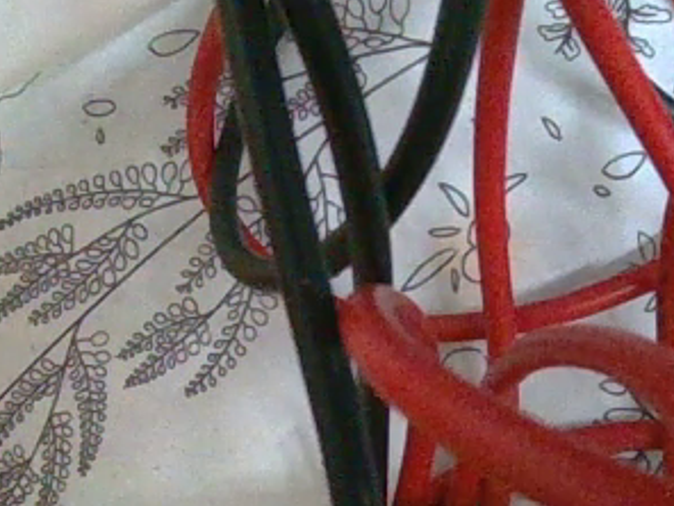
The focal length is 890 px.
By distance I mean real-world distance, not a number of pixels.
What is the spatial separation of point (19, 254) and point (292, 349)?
3.9 cm

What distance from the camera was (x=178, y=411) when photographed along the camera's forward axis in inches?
4.28

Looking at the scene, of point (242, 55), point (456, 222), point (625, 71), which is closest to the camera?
point (242, 55)

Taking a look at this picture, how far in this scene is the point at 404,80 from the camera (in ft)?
0.365

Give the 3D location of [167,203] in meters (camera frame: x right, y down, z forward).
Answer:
(-0.022, -0.006, 0.114)

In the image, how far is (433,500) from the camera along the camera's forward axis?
0.325 ft

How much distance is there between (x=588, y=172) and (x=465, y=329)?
0.078ft

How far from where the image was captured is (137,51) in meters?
0.120

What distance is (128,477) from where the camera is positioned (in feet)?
0.356

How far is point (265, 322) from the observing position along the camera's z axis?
0.109 m

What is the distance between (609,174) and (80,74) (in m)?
0.071

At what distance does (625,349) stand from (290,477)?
4.6cm

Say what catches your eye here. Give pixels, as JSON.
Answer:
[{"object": "black cable", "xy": [294, 215]}]

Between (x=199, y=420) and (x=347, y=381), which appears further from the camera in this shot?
(x=199, y=420)

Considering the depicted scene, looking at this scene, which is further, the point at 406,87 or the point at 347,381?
the point at 406,87

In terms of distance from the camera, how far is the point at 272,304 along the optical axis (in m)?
0.109

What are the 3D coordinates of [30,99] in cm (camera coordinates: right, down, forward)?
(-4.2, -2.1, 12.2)

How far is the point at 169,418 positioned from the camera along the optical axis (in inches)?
4.29
